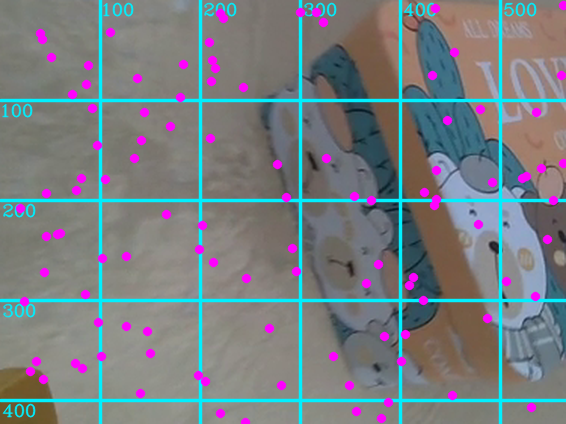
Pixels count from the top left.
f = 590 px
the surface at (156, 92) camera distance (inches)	8.4
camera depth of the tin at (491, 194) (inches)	7.3
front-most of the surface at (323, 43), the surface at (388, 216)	surface at (388, 216)
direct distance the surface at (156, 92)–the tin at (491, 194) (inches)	4.8
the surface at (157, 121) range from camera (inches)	8.3
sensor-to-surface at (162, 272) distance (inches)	7.7
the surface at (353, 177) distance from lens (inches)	7.9
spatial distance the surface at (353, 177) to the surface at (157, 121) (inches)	2.8
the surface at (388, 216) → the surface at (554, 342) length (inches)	2.6
